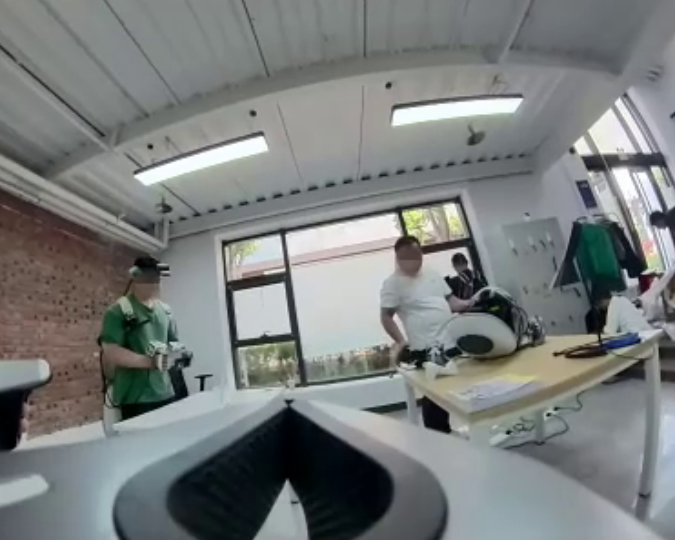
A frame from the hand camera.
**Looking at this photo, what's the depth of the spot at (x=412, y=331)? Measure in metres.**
1.911 metres

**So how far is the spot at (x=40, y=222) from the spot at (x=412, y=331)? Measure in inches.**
135.8 inches

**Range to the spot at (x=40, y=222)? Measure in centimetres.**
169.9 centimetres

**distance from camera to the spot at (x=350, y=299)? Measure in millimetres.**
3618 millimetres

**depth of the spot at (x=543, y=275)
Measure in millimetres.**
2847 millimetres

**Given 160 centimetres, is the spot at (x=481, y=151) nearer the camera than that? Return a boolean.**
false

